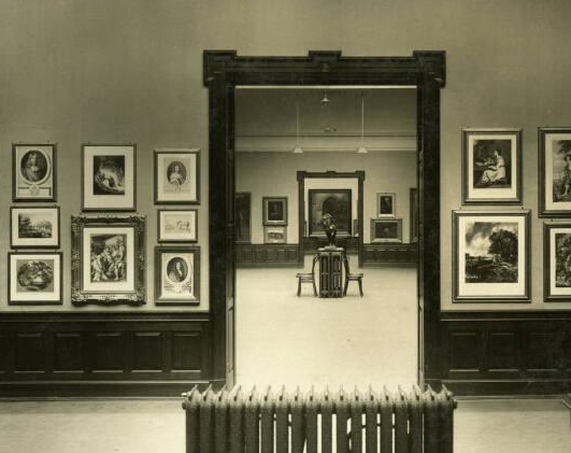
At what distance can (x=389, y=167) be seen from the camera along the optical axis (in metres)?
27.3

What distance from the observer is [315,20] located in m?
8.31

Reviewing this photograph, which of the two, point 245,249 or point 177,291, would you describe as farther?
point 245,249

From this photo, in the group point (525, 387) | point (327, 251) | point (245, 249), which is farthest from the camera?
point (245, 249)

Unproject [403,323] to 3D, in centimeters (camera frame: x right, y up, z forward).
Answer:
(228, -187, 1357)

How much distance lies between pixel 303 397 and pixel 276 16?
5710mm

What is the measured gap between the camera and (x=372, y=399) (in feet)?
11.8

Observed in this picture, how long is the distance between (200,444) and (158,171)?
5.19m

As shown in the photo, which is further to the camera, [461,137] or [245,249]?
[245,249]

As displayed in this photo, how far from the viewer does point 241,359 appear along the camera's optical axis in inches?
409

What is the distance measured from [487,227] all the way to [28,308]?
17.7 ft

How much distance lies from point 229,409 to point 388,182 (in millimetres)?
24274

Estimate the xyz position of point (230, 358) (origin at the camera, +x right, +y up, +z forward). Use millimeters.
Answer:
(-645, -1563, 8416)

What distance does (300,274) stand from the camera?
19150 millimetres

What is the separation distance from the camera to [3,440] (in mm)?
6985

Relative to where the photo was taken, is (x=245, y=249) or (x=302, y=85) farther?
(x=245, y=249)

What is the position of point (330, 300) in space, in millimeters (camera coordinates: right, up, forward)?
(1114, -1826, 17452)

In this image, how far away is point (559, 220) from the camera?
320 inches

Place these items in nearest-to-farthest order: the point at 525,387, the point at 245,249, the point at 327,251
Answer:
1. the point at 525,387
2. the point at 327,251
3. the point at 245,249

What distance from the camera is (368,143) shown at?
2605 cm

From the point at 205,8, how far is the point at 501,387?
5.57 m

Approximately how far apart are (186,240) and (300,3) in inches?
118

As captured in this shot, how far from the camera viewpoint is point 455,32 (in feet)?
27.1
